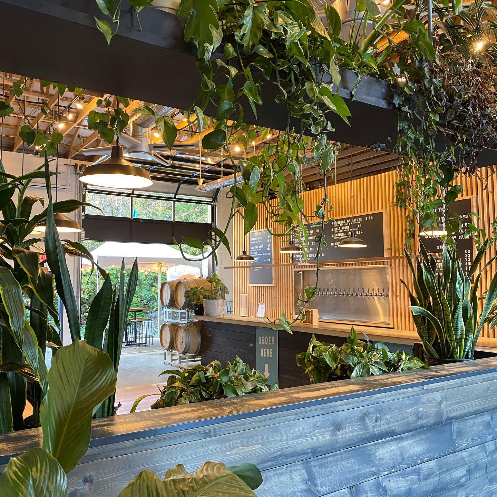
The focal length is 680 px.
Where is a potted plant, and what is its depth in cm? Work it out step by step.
Location: (208, 384)
Opposite edges: (136, 399), (275, 382)
Size in the image = sqrt((275 - 136)**2 + (399 - 382)**2) = 140 px
True size ~ 100.0 cm
Distance from the camera = focal length * true size / size in the image = 680 * 100.0 / 140 = 485.7 cm
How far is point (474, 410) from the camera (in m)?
5.232
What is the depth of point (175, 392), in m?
4.821
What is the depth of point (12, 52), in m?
4.425
